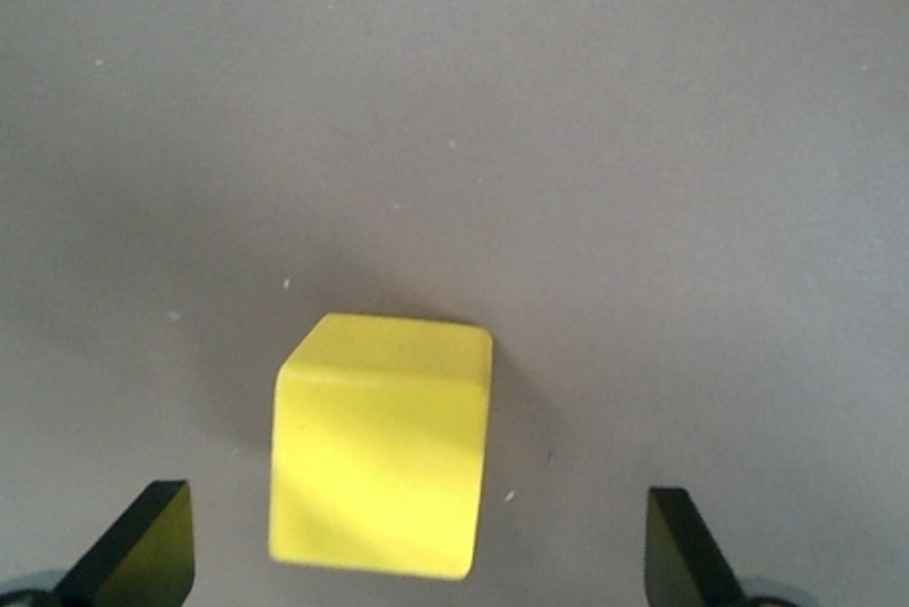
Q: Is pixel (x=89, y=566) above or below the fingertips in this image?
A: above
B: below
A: B
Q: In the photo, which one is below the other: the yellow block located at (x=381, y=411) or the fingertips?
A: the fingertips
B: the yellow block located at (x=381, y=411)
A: A
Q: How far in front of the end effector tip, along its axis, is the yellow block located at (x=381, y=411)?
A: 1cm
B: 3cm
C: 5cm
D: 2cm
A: A
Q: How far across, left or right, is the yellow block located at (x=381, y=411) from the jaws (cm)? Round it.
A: 1cm left
